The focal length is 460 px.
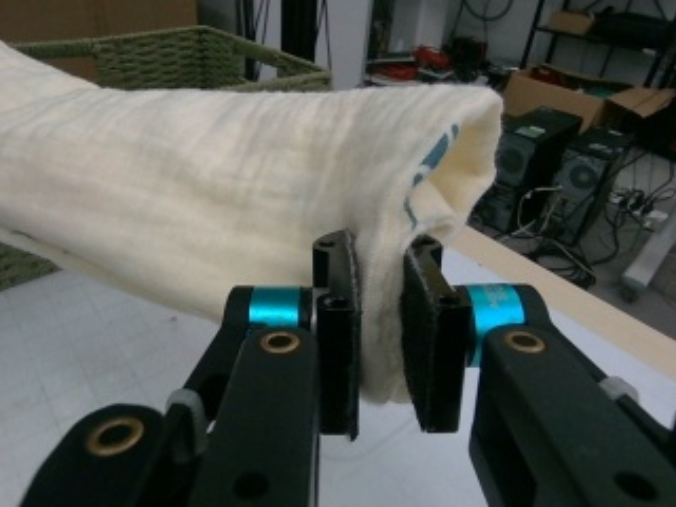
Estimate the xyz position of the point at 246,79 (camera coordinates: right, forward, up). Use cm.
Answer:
(-11.4, 56.5, 21.7)

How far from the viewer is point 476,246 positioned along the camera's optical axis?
0.44 m

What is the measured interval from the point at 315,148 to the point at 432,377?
2.68 inches

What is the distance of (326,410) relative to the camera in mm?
82

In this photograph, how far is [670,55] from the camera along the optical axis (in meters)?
2.41

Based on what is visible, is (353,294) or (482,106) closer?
(353,294)

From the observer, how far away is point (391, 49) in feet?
9.82

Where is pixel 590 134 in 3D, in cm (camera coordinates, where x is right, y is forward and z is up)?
(89.0, 163.5, 42.2)

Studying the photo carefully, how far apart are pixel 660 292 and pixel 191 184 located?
5.673 ft

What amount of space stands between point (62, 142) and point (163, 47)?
1.653ft

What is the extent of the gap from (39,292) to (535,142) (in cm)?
149.2

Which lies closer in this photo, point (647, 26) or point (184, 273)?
point (184, 273)

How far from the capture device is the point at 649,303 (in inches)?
56.61

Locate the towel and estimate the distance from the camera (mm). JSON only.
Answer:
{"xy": [174, 199], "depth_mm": 128}

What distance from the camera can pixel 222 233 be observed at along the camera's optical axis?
0.13m

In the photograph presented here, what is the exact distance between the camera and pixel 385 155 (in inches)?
4.22

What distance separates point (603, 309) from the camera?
0.39 meters

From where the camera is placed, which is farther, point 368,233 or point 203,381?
point 368,233
